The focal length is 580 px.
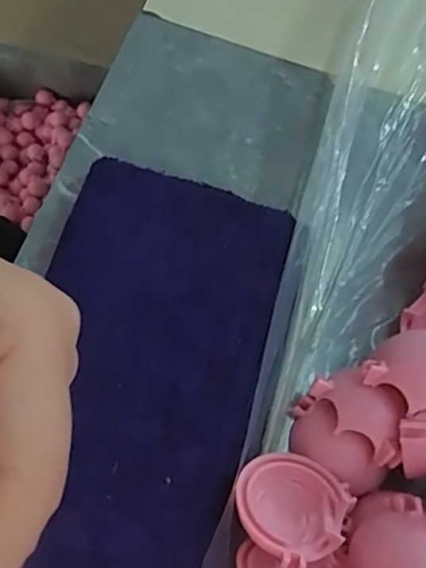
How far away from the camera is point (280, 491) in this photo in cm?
16.5

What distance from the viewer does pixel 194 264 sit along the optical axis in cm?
18.5

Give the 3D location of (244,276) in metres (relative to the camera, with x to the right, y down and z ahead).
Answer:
(0.009, -0.001, 0.187)

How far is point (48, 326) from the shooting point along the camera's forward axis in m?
0.12

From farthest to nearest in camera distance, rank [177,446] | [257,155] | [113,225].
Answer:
[257,155] > [113,225] > [177,446]

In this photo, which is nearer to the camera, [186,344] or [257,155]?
[186,344]

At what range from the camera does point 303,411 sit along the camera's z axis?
0.17 metres

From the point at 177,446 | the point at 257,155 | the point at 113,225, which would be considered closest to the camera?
the point at 177,446

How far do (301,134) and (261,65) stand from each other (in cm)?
3.3

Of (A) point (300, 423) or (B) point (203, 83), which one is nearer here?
(A) point (300, 423)

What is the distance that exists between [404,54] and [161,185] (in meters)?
0.10

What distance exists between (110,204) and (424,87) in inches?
4.85

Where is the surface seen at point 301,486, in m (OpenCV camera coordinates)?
(0.024, 0.058, 0.166)

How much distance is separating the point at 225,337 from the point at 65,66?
36.61 inches

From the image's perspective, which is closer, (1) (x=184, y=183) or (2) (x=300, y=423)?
(2) (x=300, y=423)

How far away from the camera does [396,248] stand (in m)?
0.21

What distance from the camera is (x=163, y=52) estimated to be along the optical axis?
222 mm

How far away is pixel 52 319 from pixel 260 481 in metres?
0.08

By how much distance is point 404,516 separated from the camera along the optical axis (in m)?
0.15

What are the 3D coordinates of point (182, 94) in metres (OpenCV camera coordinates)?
(-0.013, -0.067, 0.217)

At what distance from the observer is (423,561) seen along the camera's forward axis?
14.1cm

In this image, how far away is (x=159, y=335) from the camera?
0.580ft

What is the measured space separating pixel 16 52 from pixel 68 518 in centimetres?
97.7
